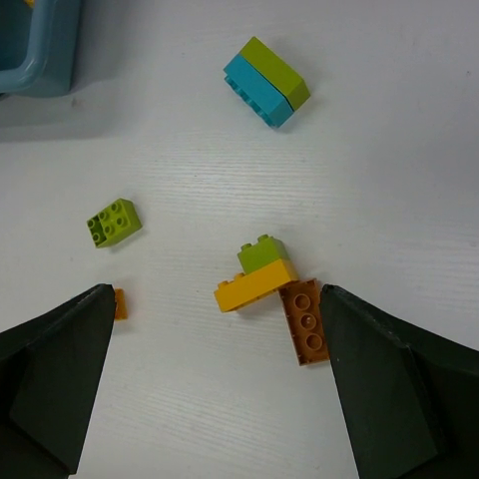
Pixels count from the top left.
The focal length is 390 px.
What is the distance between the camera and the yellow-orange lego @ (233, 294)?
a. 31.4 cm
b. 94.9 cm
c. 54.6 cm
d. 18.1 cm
a.
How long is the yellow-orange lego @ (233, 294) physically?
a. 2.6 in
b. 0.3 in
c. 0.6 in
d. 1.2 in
a.
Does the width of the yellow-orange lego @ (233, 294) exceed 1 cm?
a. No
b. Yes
b.
